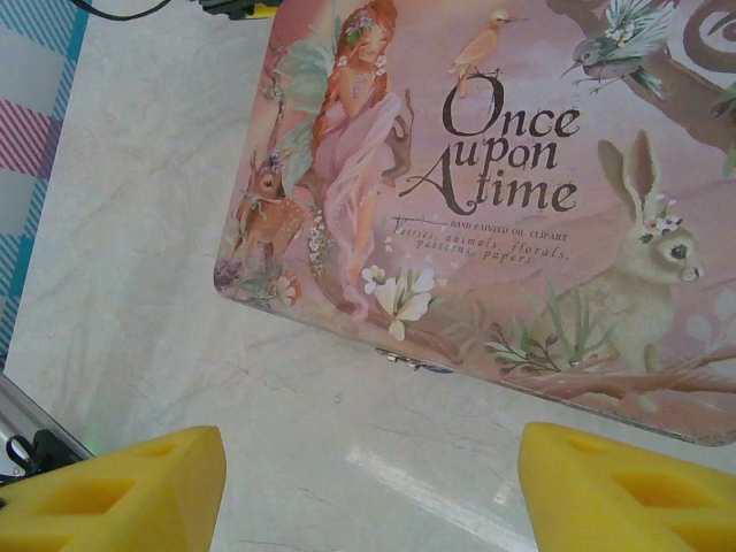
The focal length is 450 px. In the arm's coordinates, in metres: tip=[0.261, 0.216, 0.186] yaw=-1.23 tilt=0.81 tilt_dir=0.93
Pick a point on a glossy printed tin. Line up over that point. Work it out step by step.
Glossy printed tin: pixel (518, 231)
Spot straight below the gripper: (535, 393)
Error right in the picture: about 0.014 m, ignoring height (the point only appears left of the landing spot because of the viewpoint)
Error up in the picture: about 0.067 m
Picture right, in the arm's axes = (cos(yaw), sin(yaw)) = (cos(-1.23), sin(-1.23)) = (0.334, -0.942)
Picture up, in the arm's axes = (-sin(yaw), cos(yaw)) = (0.942, 0.334)
Move = error right * picture right + error up * picture up = 0.014 * (0.334, -0.942) + 0.067 * (0.942, 0.334) = (0.068, 0.009) m
Target = tip + move = (0.261, 0.216) + (0.068, 0.009) = (0.329, 0.225) m
Distance to move = sqrt(0.068^2 + 0.009^2) = 0.069 m
Lined up already (within 0.02 m)? 0.069 >= 0.02, so no
